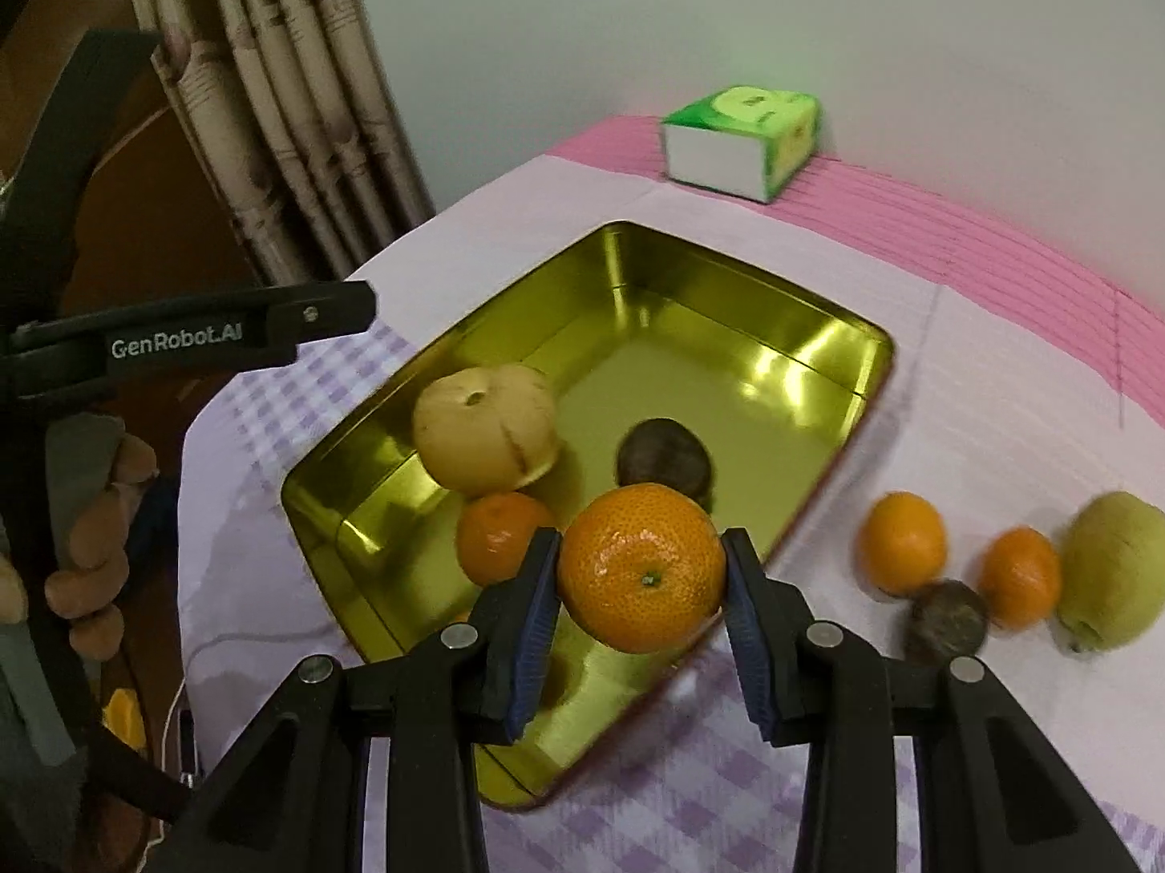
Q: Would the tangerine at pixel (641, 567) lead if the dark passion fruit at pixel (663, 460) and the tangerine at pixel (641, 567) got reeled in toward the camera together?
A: Yes.
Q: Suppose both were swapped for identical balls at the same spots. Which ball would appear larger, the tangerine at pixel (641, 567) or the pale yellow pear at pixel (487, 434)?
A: The tangerine.
